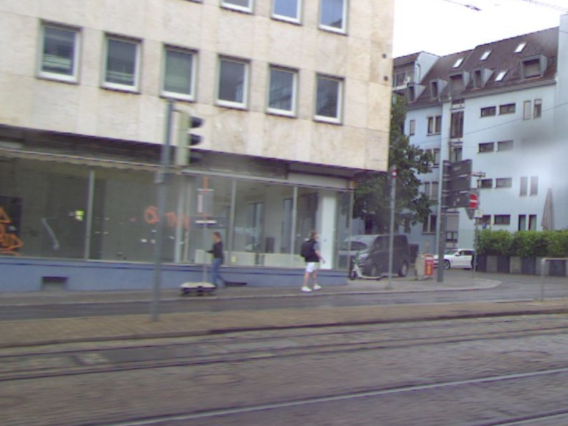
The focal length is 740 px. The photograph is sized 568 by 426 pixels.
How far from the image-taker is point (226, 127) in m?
22.2

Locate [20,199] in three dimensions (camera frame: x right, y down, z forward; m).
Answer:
(-8.72, -0.42, 26.78)

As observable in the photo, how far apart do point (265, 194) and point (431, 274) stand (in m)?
7.17

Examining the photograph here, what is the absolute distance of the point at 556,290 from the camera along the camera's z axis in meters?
16.1

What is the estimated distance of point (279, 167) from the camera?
936 inches

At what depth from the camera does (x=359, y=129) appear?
2383 centimetres

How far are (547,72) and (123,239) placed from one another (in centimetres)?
3449

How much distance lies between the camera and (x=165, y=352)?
8.89m

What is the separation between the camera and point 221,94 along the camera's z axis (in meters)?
22.2

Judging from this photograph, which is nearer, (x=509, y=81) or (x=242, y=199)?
(x=242, y=199)

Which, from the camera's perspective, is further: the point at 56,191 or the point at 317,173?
the point at 56,191

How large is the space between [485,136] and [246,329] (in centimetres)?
4791

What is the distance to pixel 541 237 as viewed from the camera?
3652 cm

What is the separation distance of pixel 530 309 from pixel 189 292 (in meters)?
9.51

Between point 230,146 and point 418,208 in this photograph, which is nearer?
point 230,146

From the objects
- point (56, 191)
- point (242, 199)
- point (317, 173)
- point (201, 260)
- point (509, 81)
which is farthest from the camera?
point (509, 81)

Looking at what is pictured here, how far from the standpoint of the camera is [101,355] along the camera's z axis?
8681 mm

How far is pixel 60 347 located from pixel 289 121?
572 inches

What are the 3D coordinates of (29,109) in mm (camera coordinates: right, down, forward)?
(-6348, -2523, 20207)

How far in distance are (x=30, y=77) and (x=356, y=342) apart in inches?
548

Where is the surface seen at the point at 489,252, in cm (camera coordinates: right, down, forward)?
(1166, 215, 4097)

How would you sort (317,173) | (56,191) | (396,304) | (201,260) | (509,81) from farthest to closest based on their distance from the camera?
(509,81)
(56,191)
(317,173)
(201,260)
(396,304)

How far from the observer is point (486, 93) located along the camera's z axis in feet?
182
